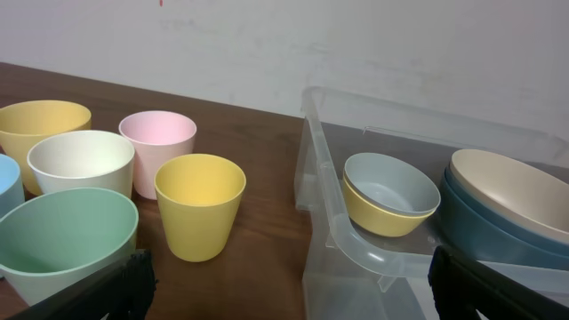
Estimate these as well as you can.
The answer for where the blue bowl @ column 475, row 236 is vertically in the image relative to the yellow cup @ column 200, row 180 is down.
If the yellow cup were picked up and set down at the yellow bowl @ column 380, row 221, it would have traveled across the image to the right.
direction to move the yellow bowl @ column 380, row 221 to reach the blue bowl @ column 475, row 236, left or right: right
